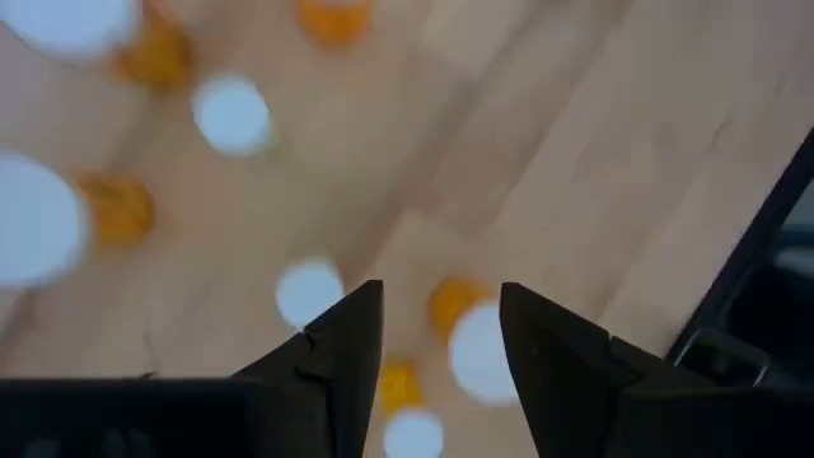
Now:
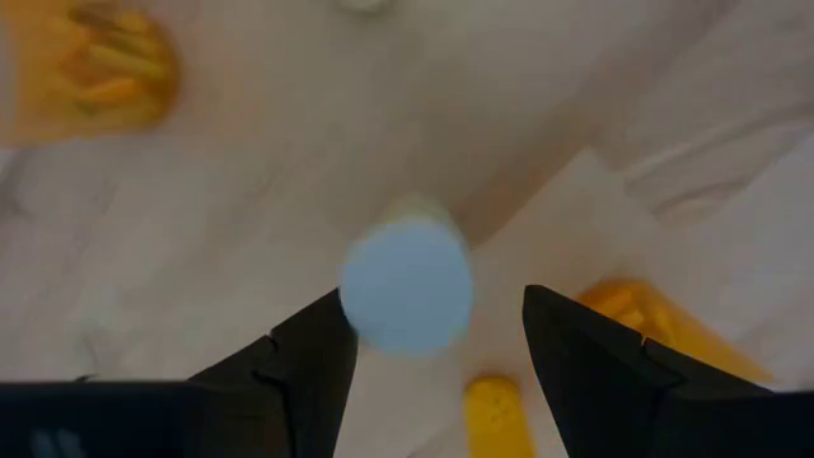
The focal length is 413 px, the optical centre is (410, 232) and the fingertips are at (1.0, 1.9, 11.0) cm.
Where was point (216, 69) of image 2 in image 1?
[179, 206]
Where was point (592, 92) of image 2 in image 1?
[408, 171]
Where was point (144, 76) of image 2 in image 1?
[136, 217]
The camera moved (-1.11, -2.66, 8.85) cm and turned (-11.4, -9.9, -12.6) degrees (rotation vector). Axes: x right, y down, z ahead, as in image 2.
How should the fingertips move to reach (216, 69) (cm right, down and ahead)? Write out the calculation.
Same point in image 1: (179, 206)
Lens distortion: small
Corrected for the turn = (179, 206) rotated by (11.4, 9.9, 12.6) degrees = (277, 86)
Parallax in x = 277 - 216 = 61 px
Pixels from centre = 277 - 410 = -133 px
Depth = (focal length * move right - pixels from centre * move ahead) / parallax = (413 * (-1.11) - (-133) * 8.85) / 61 = (-458.43 - (-1177.05)) / 61 = 718.62 / 61 = 11.8 cm
Right of the camera = (x - centre x) * depth / focal length = (216 - 410) * 11.8 / 413 = -5.5 cm
Down from the camera = (y - centre y) * depth / focal length = (69 - 232) * 11.8 / 413 = -4.7 cm
From the fingertips = (right, down, depth) - fingertips = (-5.5, -4.7, 11.8) - (1.0, 1.9, 11.0) = (-6.5, -6.6, 0.8) cm
Is that point where the fingertips would close? no
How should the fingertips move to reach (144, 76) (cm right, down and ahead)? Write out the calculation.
Same point in image 1: (136, 217)
Lens distortion: small
Corrected for the turn = (136, 217) rotated by (11.4, 9.9, 12.6) degrees = (238, 89)
Parallax in x = 238 - 144 = 94 px
Pixels from centre = 238 - 410 = -172 px
Depth = (focal length * move right - pixels from centre * move ahead) / parallax = (413 * (-1.11) - (-172) * 8.85) / 94 = (-458.43 - (-1522.2)) / 94 = 1063.77 / 94 = 11.3 cm
Right of the camera = (x - centre x) * depth / focal length = (144 - 410) * 11.3 / 413 = -7.3 cm
Down from the camera = (y - centre y) * depth / focal length = (76 - 232) * 11.3 / 413 = -4.3 cm
From the fingertips = (right, down, depth) - fingertips = (-7.3, -4.3, 11.3) - (1.0, 1.9, 11.0) = (-8.3, -6.2, 0.3) cm
Is that point where the fingertips would close? no
